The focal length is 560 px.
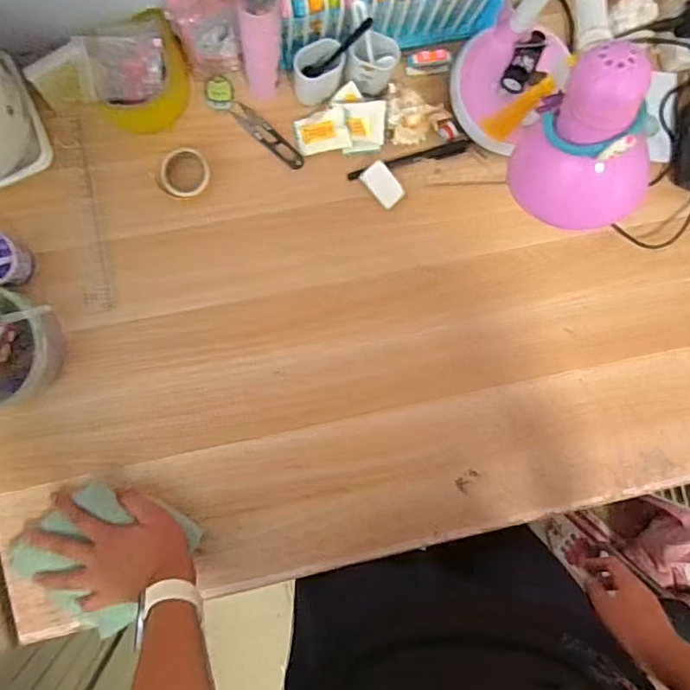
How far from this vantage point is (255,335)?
0.62 meters

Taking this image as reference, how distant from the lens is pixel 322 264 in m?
0.62

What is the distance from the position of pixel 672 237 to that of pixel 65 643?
888mm

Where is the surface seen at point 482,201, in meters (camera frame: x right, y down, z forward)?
(0.156, -0.164, 0.636)

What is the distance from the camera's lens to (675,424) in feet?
2.19

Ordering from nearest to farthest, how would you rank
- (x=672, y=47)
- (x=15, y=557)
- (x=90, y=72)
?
(x=90, y=72) < (x=15, y=557) < (x=672, y=47)

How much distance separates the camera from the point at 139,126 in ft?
1.93

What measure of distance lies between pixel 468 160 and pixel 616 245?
20.1cm

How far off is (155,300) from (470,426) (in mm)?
377

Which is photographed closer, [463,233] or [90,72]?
[90,72]

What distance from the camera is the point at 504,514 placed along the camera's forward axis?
64.0 centimetres

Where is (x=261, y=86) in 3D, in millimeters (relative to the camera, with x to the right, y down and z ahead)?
(-87, -271, 586)

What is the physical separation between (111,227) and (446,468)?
17.83 inches

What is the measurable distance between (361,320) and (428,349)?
0.08 meters

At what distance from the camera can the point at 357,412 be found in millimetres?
627

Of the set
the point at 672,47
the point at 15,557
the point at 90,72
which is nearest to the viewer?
the point at 90,72

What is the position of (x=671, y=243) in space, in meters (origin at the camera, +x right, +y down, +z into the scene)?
(0.382, -0.119, 0.654)

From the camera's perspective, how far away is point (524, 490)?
2.102 ft

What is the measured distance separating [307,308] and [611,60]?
0.37 m

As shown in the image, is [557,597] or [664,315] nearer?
[557,597]

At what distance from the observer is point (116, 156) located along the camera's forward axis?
0.59 metres

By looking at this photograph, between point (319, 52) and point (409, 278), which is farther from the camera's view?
point (409, 278)

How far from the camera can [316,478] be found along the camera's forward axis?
24.35 inches
